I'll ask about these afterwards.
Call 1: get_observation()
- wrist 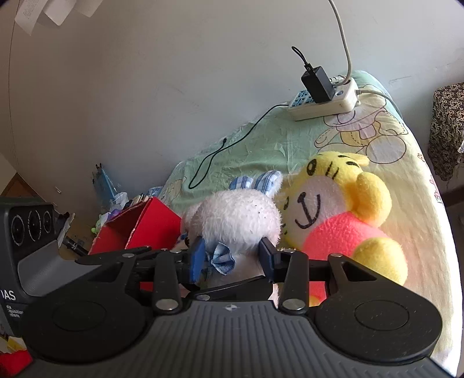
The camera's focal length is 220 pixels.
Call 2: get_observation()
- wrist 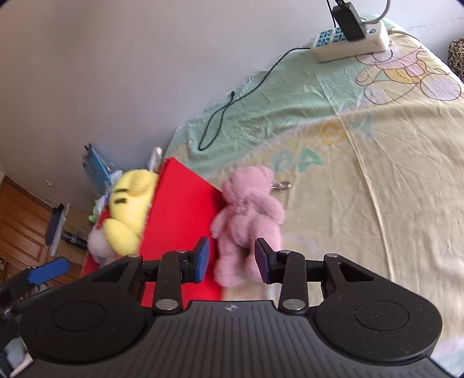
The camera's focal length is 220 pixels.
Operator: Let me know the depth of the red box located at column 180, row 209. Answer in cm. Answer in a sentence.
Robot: In this image, the depth of the red box located at column 180, row 209 is roughly 25.6cm.
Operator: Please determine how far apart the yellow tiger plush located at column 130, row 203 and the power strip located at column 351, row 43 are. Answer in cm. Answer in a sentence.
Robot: Between the yellow tiger plush located at column 130, row 203 and the power strip located at column 351, row 43, the distance is 42.8cm.
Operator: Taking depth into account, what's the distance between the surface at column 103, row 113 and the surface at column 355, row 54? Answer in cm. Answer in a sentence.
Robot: The real-world distance between the surface at column 103, row 113 and the surface at column 355, row 54 is approximately 85.9cm.
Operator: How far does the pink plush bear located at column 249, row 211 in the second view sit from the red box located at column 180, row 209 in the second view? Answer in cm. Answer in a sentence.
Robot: The real-world distance between the red box located at column 180, row 209 in the second view and the pink plush bear located at column 249, row 211 in the second view is approximately 8.3cm.
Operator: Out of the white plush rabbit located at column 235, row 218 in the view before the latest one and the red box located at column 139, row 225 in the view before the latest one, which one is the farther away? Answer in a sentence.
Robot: Of the white plush rabbit located at column 235, row 218 in the view before the latest one and the red box located at column 139, row 225 in the view before the latest one, the one with the larger depth is the red box.
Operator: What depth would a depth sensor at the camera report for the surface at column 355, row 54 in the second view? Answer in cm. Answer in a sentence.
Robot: The camera is separated from the surface at column 355, row 54 in the second view by 29.4cm.
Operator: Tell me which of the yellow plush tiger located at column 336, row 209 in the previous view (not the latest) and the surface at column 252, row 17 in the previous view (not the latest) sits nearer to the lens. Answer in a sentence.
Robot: Between the yellow plush tiger located at column 336, row 209 in the previous view (not the latest) and the surface at column 252, row 17 in the previous view (not the latest), the one closer to the camera is the yellow plush tiger located at column 336, row 209 in the previous view (not the latest).
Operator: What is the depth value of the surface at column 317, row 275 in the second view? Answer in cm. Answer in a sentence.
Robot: From where the picture was taken, the surface at column 317, row 275 in the second view is about 8.5cm away.
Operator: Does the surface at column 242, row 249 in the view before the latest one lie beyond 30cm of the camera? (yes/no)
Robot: no
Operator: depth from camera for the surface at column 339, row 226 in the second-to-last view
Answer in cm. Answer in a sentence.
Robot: In camera coordinates, the surface at column 339, row 226 in the second-to-last view has a depth of 16.7cm.
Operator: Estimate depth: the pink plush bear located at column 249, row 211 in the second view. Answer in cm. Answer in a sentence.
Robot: Relative to the camera, the pink plush bear located at column 249, row 211 in the second view sits at a depth of 25.1cm.
